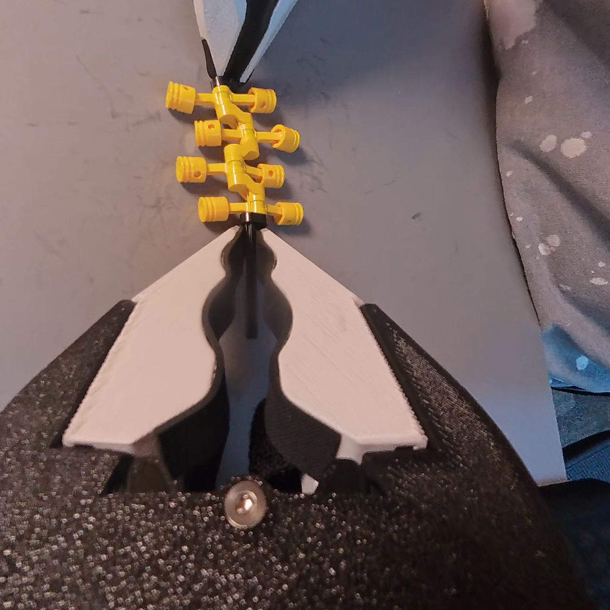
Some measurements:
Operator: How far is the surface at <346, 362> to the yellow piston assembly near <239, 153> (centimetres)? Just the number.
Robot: 9.8
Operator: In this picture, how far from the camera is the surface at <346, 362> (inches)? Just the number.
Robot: 3.3
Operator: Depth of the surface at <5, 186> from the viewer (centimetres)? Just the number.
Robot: 10.5
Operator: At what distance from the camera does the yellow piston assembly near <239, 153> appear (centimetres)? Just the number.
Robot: 13.9
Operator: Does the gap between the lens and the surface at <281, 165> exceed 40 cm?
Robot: No
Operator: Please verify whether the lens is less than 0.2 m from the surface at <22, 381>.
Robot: Yes
